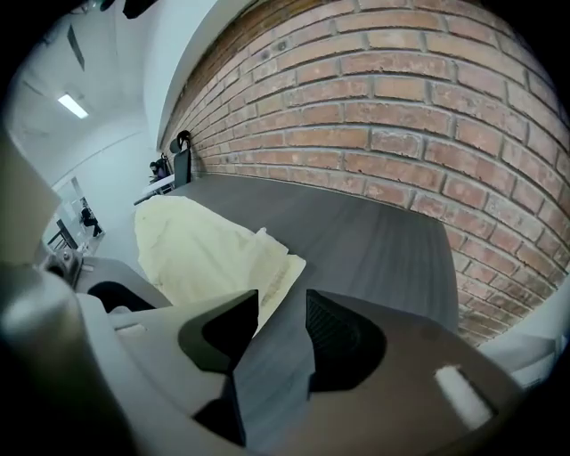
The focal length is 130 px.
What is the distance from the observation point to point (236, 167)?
645 millimetres

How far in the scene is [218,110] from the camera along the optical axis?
0.506 m

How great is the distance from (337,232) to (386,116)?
0.272 meters

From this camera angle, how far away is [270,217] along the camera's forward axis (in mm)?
299

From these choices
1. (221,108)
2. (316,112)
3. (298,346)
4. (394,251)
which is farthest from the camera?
(221,108)

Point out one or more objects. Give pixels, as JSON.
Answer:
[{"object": "brick wall", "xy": [402, 117]}, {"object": "pants", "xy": [206, 249]}]

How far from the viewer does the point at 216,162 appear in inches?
29.93

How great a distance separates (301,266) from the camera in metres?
0.174

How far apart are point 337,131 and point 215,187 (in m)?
0.521

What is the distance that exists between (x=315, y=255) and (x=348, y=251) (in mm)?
52

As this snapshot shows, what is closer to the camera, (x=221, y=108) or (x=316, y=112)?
(x=316, y=112)

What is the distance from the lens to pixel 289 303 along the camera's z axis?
0.142m

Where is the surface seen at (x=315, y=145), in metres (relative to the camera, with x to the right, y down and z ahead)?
(0.091, -0.220, 0.337)

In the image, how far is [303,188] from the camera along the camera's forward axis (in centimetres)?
41.2

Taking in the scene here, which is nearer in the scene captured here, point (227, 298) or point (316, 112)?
point (227, 298)

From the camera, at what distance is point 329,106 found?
10.09 inches

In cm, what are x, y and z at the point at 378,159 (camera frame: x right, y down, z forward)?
(21.9, -15.0, 25.5)

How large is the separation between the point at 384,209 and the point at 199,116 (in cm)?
106.5
